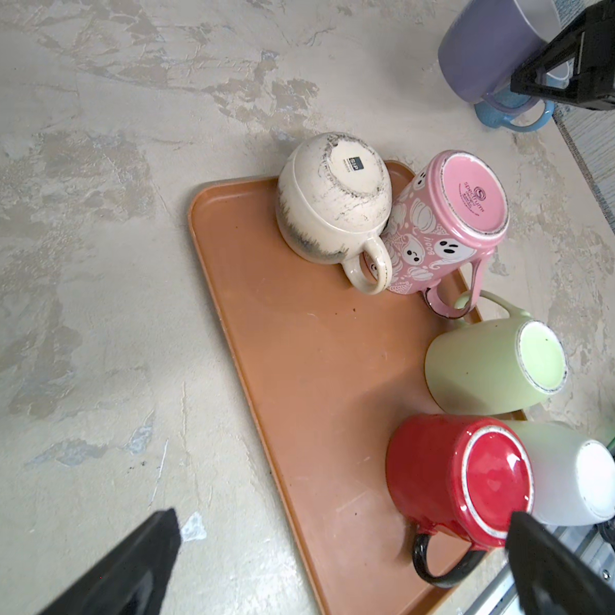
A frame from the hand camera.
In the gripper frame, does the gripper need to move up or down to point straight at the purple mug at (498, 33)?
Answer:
Up.
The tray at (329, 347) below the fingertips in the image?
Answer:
No.
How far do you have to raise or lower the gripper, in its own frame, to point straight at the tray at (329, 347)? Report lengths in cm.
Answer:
Down 9.3cm.
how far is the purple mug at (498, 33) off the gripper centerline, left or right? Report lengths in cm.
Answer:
Right 14.7cm.
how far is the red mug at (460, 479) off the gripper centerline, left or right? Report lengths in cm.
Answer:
Right 8.4cm.
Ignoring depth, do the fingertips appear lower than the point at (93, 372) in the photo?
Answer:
Yes.
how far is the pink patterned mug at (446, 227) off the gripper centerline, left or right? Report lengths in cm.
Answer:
Right 8.4cm.
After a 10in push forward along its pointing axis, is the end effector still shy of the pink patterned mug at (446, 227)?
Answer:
No.
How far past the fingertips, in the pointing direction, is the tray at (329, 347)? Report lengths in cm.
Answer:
20.7cm.
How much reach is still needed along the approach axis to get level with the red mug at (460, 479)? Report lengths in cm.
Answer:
10.0cm.
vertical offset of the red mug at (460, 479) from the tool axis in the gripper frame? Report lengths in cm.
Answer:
Down 12.4cm.
